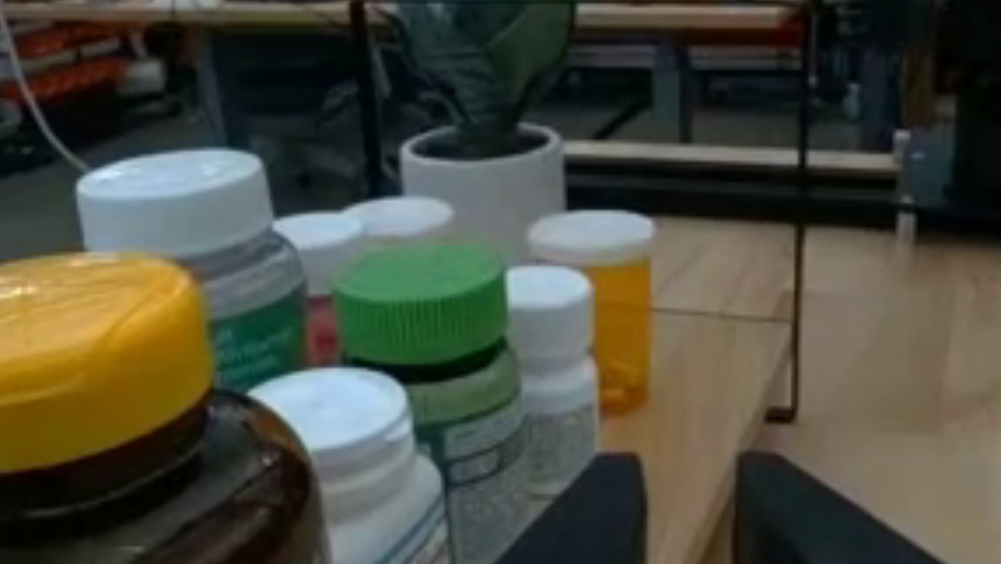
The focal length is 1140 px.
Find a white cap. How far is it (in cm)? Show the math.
Pixel: (169, 204)
Endpoints: (78, 204), (267, 204)
Apparent size = 267 - 78 = 189 px
Actual size ≈ 4.9 cm
Distance = focal length * actual size / apparent size = 1140 * 4.9 / 189 = 29.6 cm
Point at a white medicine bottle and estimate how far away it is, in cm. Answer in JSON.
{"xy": [551, 292], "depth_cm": 32.0}
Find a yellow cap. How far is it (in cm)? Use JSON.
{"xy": [40, 359], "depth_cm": 15.0}
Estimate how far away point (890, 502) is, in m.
0.441
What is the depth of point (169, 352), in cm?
16.3
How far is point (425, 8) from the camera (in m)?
0.659
